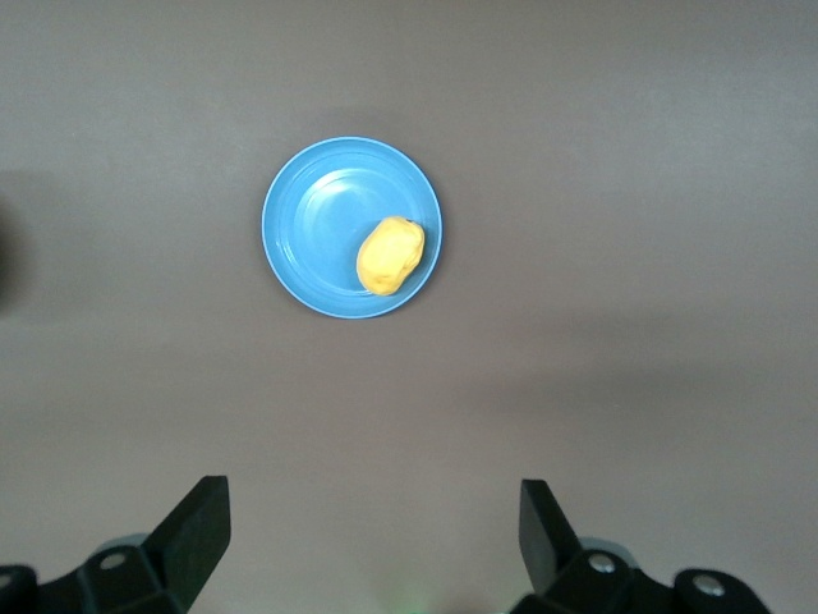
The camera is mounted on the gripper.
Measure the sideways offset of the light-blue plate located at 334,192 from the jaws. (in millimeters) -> Close to 73 millimeters left.
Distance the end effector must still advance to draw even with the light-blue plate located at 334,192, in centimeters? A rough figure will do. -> Roughly 41 centimeters ahead of the tips.
